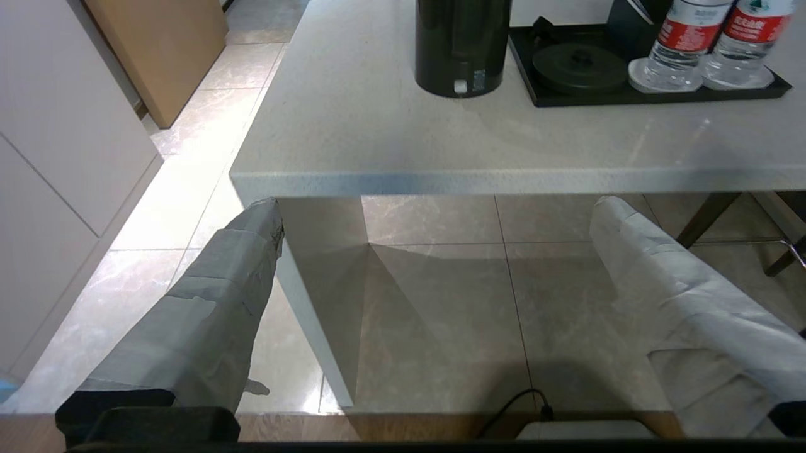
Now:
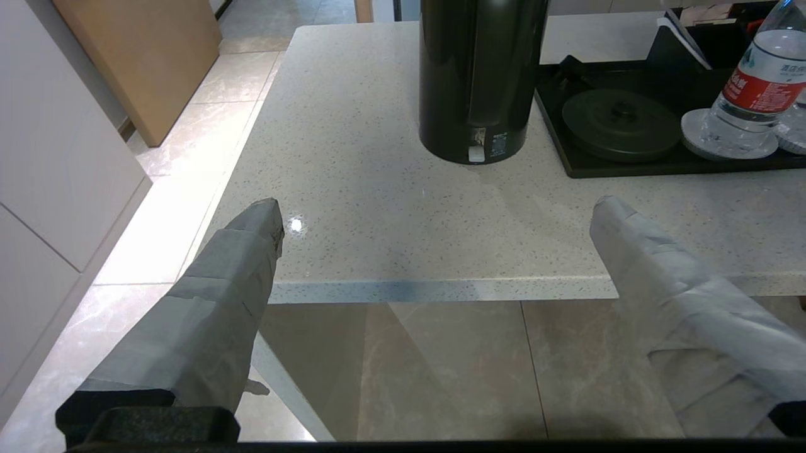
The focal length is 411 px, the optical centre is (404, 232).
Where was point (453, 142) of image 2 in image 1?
[442, 78]
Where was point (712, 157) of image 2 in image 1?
[650, 91]
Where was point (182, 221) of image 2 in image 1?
[192, 195]
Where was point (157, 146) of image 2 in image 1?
[168, 128]
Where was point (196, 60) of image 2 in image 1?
[204, 49]
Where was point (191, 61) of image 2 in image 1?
[199, 49]
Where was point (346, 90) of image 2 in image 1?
[353, 46]
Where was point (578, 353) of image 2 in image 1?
[560, 310]
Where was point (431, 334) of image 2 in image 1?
[425, 293]
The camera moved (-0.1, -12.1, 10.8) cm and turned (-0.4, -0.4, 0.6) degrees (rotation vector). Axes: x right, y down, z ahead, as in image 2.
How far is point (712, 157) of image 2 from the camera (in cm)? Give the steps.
In image 1: (650, 91)
Lens distortion: small
Without the rotation = (650, 91) rotated by (0.4, 0.4, -0.6) degrees = (653, 85)
Shift in y = 85 − 157 = -72 px
Pixels from centre = 85 − 232 = -147 px
Depth = (focal length × move down − pixels from centre × move ahead) / shift = (411 × (-12.1) − (-147) × 10.8) / (-72) = (-4973.1 − (-1587.6)) / (-72) = -3385.5 / (-72) = 47.0 cm
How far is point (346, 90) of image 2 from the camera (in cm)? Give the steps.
In image 1: (353, 46)
Lens distortion: small
Without the rotation = (353, 46) rotated by (0.4, 0.4, -0.6) degrees = (354, 43)
Shift in y = 43 − 90 = -47 px
Pixels from centre = 43 − 232 = -189 px
Depth = (focal length × move down − pixels from centre × move ahead) / shift = (411 × (-12.1) − (-189) × 10.8) / (-47) = (-4973.1 − (-2041.2)) / (-47) = -2931.9 / (-47) = 62.4 cm
